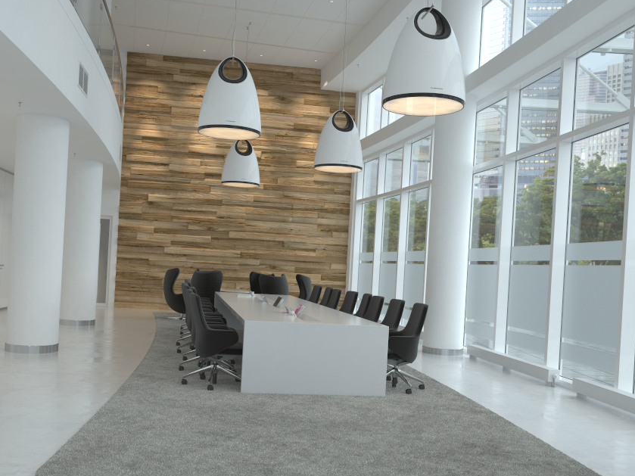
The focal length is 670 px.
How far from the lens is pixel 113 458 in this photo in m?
4.17

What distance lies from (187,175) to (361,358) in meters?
11.9

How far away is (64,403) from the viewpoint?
18.7 ft

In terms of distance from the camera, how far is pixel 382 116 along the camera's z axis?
16770 mm

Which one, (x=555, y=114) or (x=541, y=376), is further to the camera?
(x=555, y=114)

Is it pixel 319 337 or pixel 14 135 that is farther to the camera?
pixel 14 135

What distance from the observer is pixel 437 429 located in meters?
5.57

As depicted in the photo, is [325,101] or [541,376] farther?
[325,101]

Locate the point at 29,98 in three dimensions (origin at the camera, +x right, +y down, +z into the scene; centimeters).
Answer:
(-336, -163, 781)

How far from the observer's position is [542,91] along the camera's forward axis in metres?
9.85

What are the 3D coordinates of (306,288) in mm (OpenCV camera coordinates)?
(-240, 1140, 15017)

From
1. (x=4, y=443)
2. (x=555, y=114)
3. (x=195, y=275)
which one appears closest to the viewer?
(x=4, y=443)

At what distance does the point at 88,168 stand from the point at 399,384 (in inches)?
298

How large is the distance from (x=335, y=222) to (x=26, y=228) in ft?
35.1

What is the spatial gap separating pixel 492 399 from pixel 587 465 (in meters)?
2.43

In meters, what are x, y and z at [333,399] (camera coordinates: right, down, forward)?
(0.16, 1.60, 6.58)

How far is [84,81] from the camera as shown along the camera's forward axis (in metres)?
8.64

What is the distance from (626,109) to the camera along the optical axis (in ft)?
25.6

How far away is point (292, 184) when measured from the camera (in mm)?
18211

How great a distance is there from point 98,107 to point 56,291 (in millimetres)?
2876

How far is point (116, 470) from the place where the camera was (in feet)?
12.9

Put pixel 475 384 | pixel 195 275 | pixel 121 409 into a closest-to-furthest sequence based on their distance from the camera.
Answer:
1. pixel 121 409
2. pixel 475 384
3. pixel 195 275

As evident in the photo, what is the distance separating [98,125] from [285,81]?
9.03 metres
